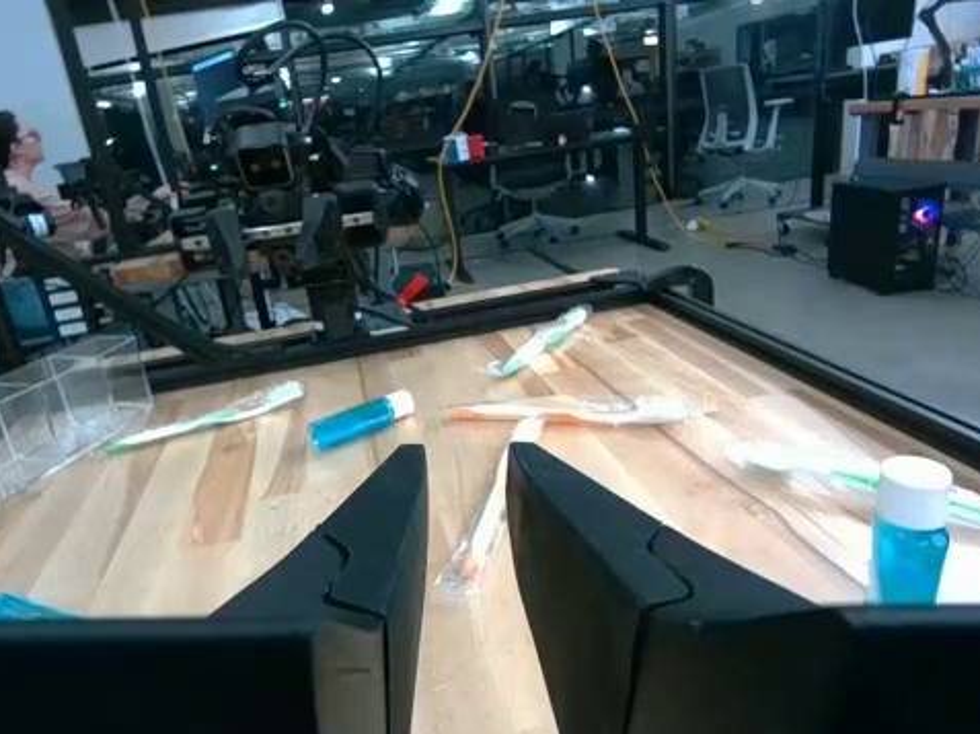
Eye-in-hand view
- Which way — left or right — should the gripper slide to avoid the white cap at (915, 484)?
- left
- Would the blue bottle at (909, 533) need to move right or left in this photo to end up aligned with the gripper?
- left
